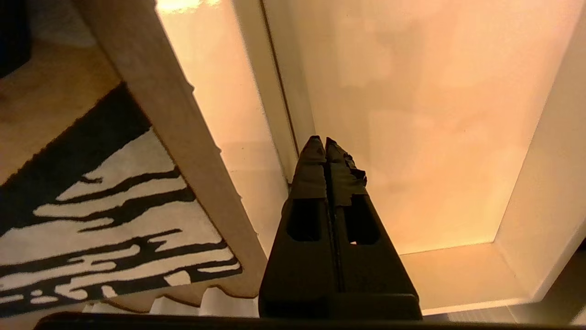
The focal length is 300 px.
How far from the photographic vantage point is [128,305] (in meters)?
0.807

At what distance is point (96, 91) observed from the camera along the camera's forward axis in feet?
1.484

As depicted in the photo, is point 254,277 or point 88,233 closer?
point 88,233

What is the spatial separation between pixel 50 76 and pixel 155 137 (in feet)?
0.548

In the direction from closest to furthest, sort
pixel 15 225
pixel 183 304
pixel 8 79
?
pixel 8 79
pixel 15 225
pixel 183 304

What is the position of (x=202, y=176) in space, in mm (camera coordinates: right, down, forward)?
(-188, 20, 599)

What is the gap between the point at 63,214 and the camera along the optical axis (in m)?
0.584

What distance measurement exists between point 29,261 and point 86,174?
291 mm

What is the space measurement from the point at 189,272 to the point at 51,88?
0.535 metres

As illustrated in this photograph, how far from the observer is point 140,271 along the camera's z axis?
0.736m

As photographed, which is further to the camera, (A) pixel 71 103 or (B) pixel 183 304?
(B) pixel 183 304

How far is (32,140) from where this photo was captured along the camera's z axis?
1.573 ft

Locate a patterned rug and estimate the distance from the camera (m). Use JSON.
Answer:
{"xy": [91, 229], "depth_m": 0.622}

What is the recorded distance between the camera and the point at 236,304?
0.879m

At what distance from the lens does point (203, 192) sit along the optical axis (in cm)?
62.4

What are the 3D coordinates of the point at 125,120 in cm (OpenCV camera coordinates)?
(-28.6, -7.8, 49.2)

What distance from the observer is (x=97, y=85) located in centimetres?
44.7

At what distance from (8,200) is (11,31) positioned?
0.350 m
